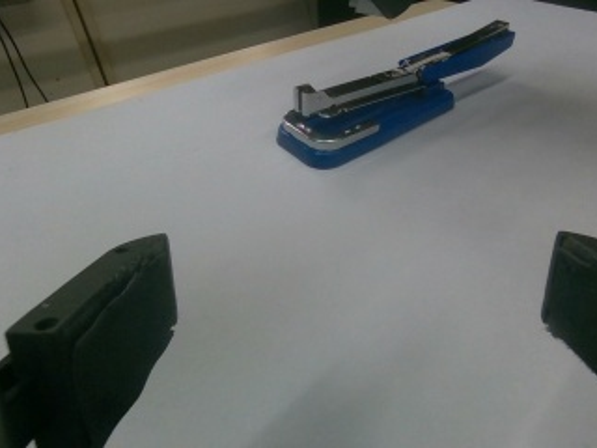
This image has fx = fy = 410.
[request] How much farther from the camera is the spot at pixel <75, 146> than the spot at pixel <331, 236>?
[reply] About 83 mm.
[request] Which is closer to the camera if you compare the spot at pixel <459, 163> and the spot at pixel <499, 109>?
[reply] The nearer one is the spot at pixel <459, 163>.
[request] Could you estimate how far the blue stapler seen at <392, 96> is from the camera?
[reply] It's roughly 272 mm from the lens.
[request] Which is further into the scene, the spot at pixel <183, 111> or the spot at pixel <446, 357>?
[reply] The spot at pixel <183, 111> is the more distant one.
